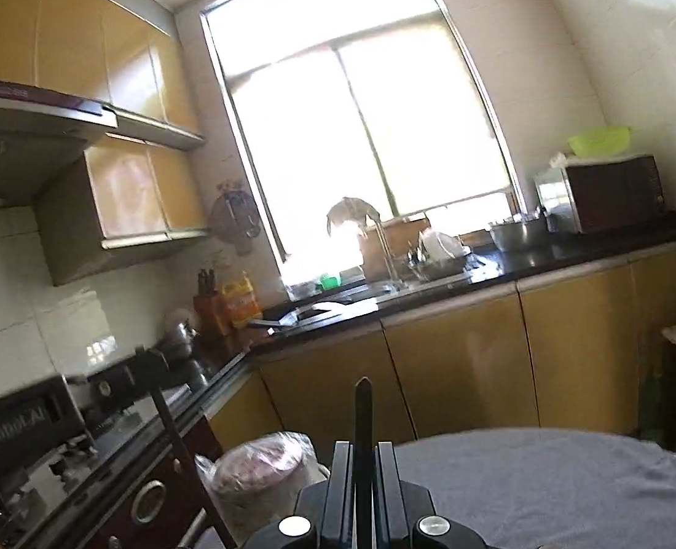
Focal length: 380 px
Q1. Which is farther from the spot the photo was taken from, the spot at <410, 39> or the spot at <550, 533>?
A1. The spot at <410, 39>.

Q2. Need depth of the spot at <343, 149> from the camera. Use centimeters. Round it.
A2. 168 centimeters.

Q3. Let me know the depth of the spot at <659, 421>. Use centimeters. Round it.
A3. 89 centimeters.

